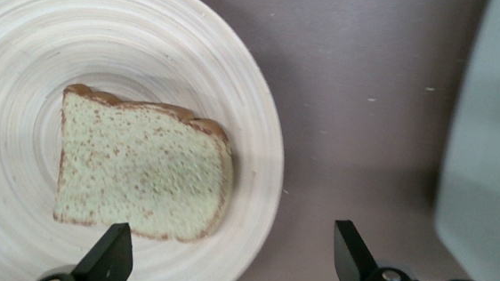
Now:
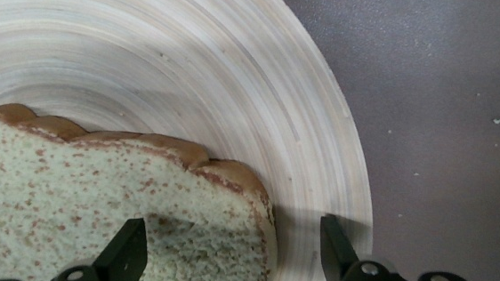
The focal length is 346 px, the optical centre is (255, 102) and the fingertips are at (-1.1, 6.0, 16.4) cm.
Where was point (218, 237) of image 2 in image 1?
[198, 161]
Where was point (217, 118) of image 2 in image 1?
[199, 94]
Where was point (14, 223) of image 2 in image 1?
[80, 154]
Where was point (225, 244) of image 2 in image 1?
[202, 165]
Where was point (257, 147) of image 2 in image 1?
[221, 110]
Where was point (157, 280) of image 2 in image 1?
[163, 188]
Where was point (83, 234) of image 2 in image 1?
[120, 160]
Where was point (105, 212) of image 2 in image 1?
[133, 147]
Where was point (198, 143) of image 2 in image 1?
[188, 109]
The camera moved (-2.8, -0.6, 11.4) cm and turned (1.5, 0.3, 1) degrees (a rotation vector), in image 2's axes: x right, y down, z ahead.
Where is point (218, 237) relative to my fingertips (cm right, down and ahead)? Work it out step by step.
In image 1: (198, 161)
Lens distortion: small
With the camera's turn undone = (198, 161) rotated by (-1.5, -0.3, -1) degrees = (197, 171)
Parallax in y = 171 - 237 = -66 px
Pixels from centre = 171 - 102 = 69 px
Depth = (focal length * move down - pixels from centre * move ahead) / parallax = (346 * (-0.6) - 69 * 11.4) / (-66) = (-207.6 - 786.6) / (-66) = -994.2 / (-66) = 15.1 cm
Right of the camera = (x - centre x) * depth / focal length = (218 - 255) * 15.1 / 346 = -1.6 cm
Down from the camera = (y - centre y) * depth / focal length = (237 - 102) * 15.1 / 346 = 5.9 cm
Offset = (right, down, depth) - fingertips = (-1.6, 5.9, 15.1) - (-1.1, 6.0, 16.4) = (-0.5, -0.1, -1.3) cm
Is that point where the fingertips would close? yes
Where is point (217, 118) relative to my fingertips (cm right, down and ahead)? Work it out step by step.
In image 1: (199, 94)
Lens distortion: small
With the camera's turn undone = (199, 94) rotated by (-1.5, -0.3, -1) degrees = (197, 104)
Parallax in x = 197 - 217 = -20 px
Pixels from centre = 197 - 255 = -58 px
Depth = (focal length * move right - pixels from centre * move ahead) / parallax = (346 * (-2.8) - (-58) * 11.4) / (-20) = (-968.8 - (-661.2)) / (-20) = -307.6 / (-20) = 15.4 cm
Right of the camera = (x - centre x) * depth / focal length = (217 - 255) * 15.4 / 346 = -1.7 cm
Down from the camera = (y - centre y) * depth / focal length = (118 - 102) * 15.4 / 346 = 0.7 cm
Offset = (right, down, depth) - fingertips = (-1.7, 0.7, 15.4) - (-1.1, 6.0, 16.4) = (-0.6, -5.3, -1.0) cm
Is that point where the fingertips would close? no
